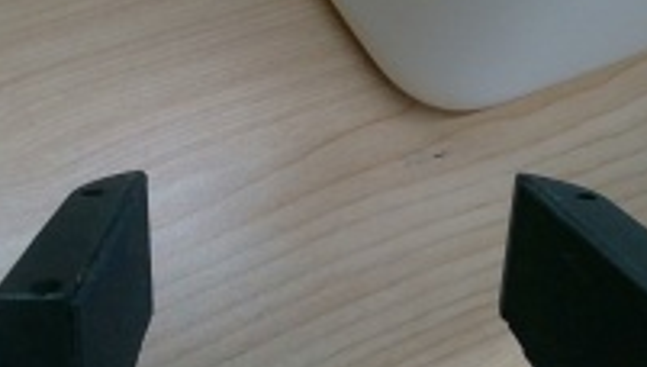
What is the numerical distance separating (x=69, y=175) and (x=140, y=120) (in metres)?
0.029

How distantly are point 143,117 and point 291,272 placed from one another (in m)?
0.067

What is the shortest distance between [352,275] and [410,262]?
2.0 cm

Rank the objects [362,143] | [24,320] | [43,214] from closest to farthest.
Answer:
1. [24,320]
2. [43,214]
3. [362,143]

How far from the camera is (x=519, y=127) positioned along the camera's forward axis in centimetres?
26.0

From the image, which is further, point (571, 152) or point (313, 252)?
point (571, 152)

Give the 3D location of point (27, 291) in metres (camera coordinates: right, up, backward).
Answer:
(-0.030, -0.011, -0.069)

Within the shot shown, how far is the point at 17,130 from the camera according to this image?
0.201 meters

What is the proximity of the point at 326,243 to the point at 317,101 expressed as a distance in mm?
52

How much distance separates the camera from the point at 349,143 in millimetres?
235

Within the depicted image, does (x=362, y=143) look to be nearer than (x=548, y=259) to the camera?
No

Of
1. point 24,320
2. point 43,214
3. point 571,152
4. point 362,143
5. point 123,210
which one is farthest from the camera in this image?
point 571,152

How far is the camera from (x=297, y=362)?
0.640 ft

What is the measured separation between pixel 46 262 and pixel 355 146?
16.6cm

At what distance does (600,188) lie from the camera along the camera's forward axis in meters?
0.258

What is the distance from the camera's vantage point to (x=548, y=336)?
9.3 cm

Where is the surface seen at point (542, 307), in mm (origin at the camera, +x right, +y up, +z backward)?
(28, -16, -94)

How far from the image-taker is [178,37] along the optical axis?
23.5 centimetres

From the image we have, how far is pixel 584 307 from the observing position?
85mm

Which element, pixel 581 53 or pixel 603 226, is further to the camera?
pixel 581 53

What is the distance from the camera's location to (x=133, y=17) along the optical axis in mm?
233

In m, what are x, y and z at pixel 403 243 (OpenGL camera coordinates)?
(0.025, -0.019, -0.223)

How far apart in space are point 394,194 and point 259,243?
0.163 ft
